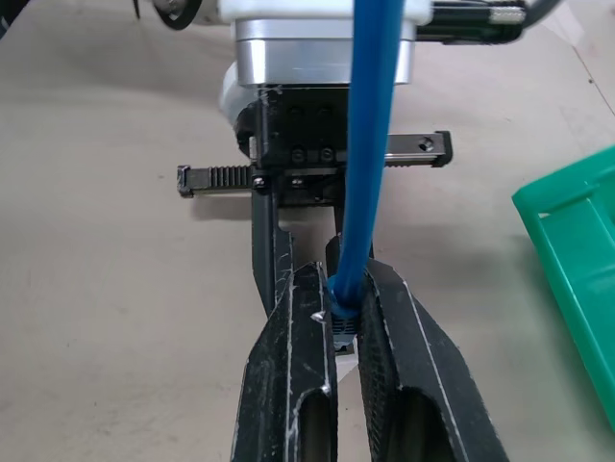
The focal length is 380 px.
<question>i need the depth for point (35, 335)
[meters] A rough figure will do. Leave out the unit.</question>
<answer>0.14</answer>
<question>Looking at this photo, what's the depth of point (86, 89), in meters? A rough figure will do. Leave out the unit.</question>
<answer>0.20</answer>
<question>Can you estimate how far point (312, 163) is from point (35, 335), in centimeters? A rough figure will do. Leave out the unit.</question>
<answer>12</answer>
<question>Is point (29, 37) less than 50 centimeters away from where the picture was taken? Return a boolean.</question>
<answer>True</answer>
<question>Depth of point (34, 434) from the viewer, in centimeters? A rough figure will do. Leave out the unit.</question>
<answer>12</answer>
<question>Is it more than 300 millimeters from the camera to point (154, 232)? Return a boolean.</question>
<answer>False</answer>
